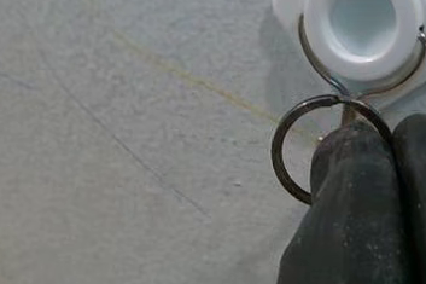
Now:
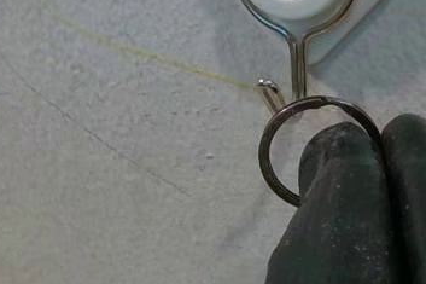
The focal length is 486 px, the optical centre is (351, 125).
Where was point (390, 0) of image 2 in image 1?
out of view
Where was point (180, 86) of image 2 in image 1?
[222, 114]
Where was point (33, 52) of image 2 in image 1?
[75, 55]
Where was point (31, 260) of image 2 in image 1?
[28, 252]
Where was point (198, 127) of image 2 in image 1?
[232, 155]
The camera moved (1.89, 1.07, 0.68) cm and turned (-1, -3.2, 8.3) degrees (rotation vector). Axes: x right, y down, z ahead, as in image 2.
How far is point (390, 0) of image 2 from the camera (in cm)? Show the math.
Same point in image 1: out of view, so can't triangulate
Depth ~ 11.1 cm
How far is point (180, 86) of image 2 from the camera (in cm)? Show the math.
Same point in image 1: (222, 114)
Lens distortion: small
With the camera's turn undone = (222, 114) rotated by (1, 3.2, -8.3) degrees = (250, 122)
Disparity in x = 250 - 180 = 70 px
Pixels from centre = 250 - 351 = -101 px
Depth = (focal length * move right - pixels from centre * move ahead) / disparity = (486 * 1.89 - (-101) * 0.68) / 70 = (918.54 - (-68.68)) / 70 = 987.22 / 70 = 14.1 cm
